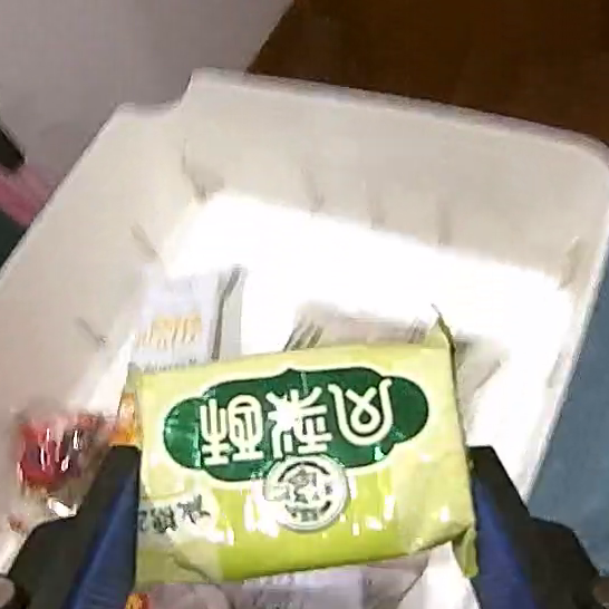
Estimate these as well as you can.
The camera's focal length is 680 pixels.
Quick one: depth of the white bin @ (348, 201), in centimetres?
36.2 cm
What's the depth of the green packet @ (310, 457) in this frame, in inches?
4.3 in
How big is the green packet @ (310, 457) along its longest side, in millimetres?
54 mm
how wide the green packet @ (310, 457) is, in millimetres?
37 mm
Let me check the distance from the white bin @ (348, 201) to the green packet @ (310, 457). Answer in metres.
0.264 m
